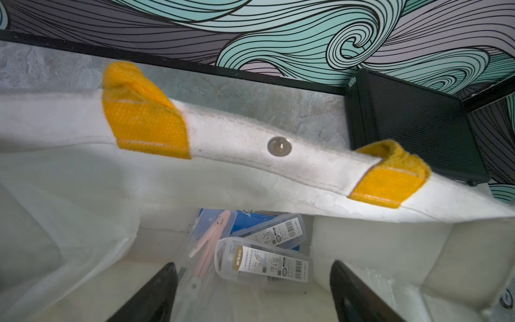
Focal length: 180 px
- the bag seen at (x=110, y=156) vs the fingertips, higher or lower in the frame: higher
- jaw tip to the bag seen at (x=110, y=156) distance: 10.1 centimeters
